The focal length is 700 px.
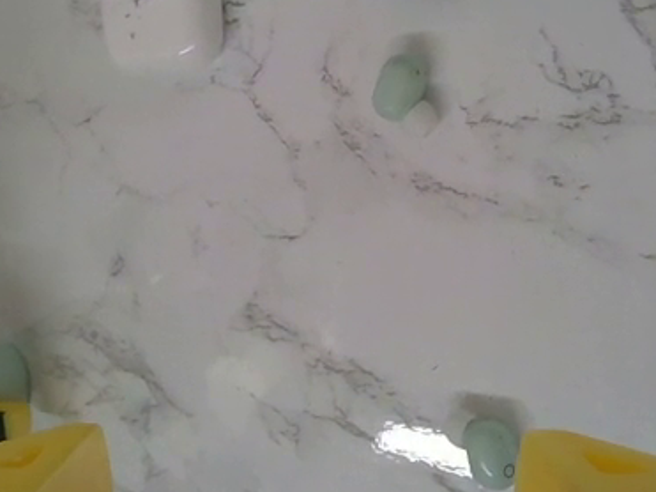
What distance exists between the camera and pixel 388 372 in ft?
0.83

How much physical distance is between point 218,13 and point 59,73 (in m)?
0.12

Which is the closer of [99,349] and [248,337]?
[248,337]

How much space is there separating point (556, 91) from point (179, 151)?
0.526 feet

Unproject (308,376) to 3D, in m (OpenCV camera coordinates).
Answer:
(-0.008, 0.050, 0.276)

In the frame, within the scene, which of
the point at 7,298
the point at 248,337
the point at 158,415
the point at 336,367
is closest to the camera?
the point at 336,367

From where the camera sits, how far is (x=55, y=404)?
0.39 m

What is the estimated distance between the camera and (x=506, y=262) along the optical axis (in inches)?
8.69

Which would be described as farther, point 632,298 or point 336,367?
point 336,367

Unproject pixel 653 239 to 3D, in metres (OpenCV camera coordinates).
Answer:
(0.090, -0.002, 0.195)

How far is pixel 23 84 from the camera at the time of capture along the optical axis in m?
0.35

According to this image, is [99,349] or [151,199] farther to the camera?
[99,349]

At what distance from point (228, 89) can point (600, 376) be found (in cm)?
16.8

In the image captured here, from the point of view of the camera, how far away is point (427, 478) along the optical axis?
25.3cm

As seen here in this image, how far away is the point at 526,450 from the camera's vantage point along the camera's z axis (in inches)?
3.64

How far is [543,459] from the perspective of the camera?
86 millimetres

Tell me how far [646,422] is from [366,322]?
0.10m

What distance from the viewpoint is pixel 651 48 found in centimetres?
18.5

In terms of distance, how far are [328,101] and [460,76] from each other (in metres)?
0.05

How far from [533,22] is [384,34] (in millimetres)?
50

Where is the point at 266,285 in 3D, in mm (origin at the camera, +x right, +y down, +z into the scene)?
(-25, 16, 281)

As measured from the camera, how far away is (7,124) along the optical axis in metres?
0.37

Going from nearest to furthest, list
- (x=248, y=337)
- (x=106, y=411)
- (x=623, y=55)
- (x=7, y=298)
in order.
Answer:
(x=623, y=55)
(x=248, y=337)
(x=106, y=411)
(x=7, y=298)
